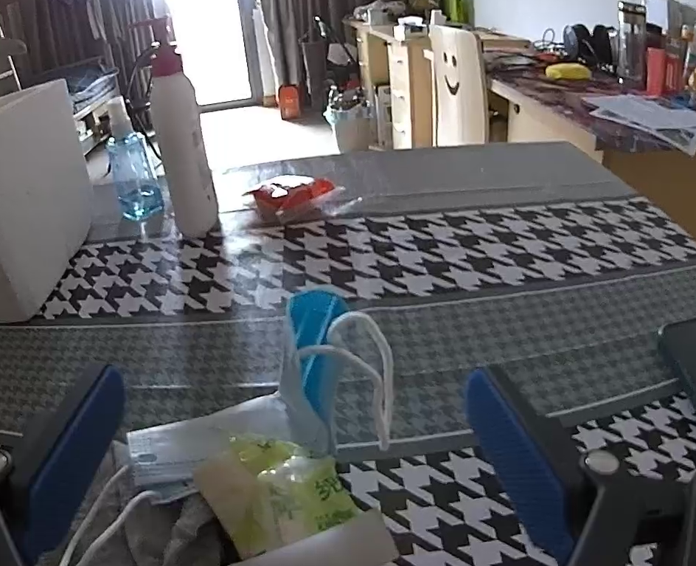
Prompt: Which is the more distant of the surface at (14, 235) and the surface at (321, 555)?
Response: surface at (14, 235)

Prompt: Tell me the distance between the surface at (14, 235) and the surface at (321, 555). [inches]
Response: 12.0

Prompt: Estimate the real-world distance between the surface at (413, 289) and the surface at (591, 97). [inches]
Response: 28.5

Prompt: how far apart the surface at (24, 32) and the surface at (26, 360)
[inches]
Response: 164.6

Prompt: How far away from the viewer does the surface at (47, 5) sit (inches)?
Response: 104.7

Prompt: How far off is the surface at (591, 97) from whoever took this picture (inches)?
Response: 29.7

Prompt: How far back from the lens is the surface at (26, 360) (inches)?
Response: 10.2

